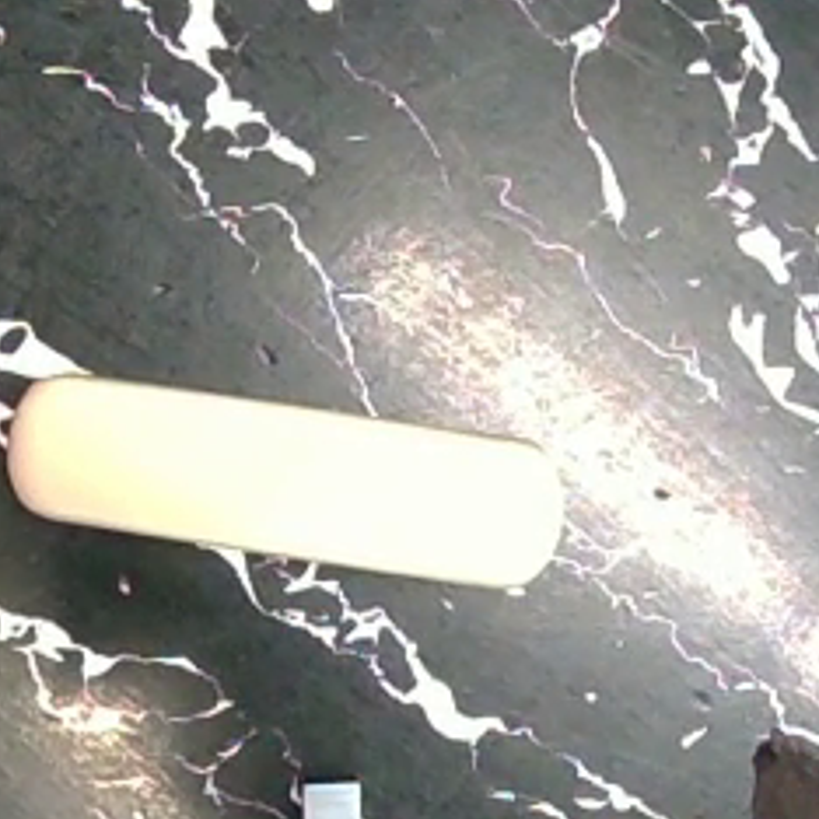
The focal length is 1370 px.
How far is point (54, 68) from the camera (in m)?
0.28
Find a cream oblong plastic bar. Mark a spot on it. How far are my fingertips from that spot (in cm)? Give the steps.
Where the fingertips would meet: at (351, 767), depth: about 14.9 cm
Cream oblong plastic bar: at (211, 470), depth: about 25.1 cm
Ahead = object depth - fingertip depth = 25.1 - 14.9 = 10.2 cm
Right of the fingertips: about -2.7 cm
Down from the fingertips: about -4.1 cm
Total distance = sqrt(ahead^2 + right^2 + down^2) = sqrt(10.2^2 + (-2.7)^2 + (-4.1)^2) = 11.3 cm
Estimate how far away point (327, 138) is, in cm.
29.1
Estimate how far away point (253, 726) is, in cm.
30.3
